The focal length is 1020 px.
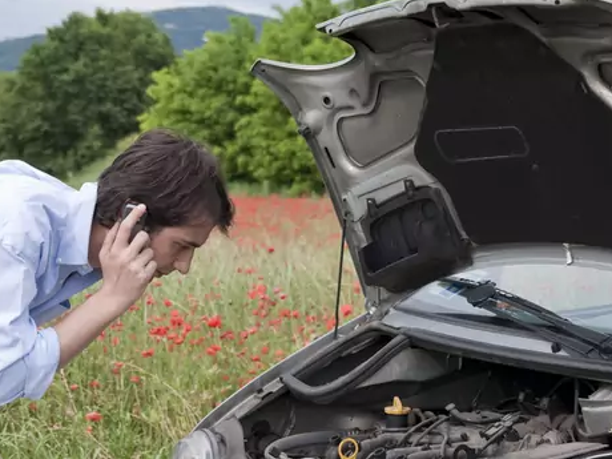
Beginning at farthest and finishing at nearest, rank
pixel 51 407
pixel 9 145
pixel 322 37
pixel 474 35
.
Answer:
pixel 9 145 → pixel 322 37 → pixel 51 407 → pixel 474 35

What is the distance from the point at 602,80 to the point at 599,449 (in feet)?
3.23

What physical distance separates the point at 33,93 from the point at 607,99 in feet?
122

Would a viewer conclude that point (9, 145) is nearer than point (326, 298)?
No

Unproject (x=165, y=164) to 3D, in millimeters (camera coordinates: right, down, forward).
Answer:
(-363, -169, 2632)

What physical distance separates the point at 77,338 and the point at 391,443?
98 cm

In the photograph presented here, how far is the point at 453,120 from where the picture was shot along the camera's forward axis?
10.6 feet

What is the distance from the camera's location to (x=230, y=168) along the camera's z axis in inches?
1089

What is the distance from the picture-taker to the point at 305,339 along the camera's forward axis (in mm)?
5772

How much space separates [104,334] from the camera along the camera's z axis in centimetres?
586

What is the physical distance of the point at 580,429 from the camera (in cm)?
296

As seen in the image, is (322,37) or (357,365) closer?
(357,365)

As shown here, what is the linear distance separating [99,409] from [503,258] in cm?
257

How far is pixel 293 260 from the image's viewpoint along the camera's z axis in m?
7.95

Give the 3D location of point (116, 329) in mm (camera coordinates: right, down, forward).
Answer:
(-1113, 586, 5969)

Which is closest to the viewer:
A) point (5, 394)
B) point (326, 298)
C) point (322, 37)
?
point (5, 394)

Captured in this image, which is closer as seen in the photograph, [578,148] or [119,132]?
[578,148]

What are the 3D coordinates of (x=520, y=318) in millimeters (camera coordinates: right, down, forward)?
(652, 271, 3122)

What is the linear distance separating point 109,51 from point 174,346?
37666 mm

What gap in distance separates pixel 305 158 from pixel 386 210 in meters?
21.8

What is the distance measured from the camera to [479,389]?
11.2 ft

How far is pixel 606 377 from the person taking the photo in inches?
107

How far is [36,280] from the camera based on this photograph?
8.75ft
